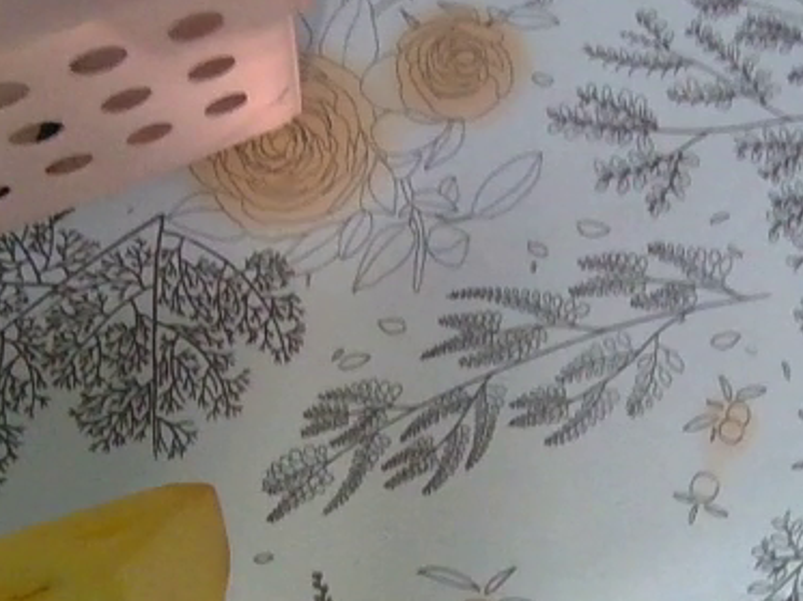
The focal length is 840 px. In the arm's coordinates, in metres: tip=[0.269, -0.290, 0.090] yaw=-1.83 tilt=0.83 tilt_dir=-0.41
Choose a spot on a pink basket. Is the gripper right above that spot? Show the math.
Pink basket: at (11, 91)
Spot straight below the gripper: (466, 524)
Offset right in the image ≈ -0.072 m
Offset up in the image ≈ 0.057 m
Image right, in the arm's axes = (cos(yaw), sin(yaw)) = (cos(-1.83), sin(-1.83)) = (-0.256, -0.967)
Image up, in the arm's axes = (-sin(yaw), cos(yaw)) = (0.967, -0.256)
Move = offset right * image right + offset up * image up = -0.072 * (-0.256, -0.967) + 0.057 * (0.967, -0.256) = (0.074, 0.055) m
New position = tip + move = (0.269, -0.290) + (0.074, 0.055) = (0.343, -0.235) m
Distance to move = sqrt(0.074^2 + 0.055^2) = 0.092 m
Lined up (within 0.02 m)? 0.092 >= 0.02, so no
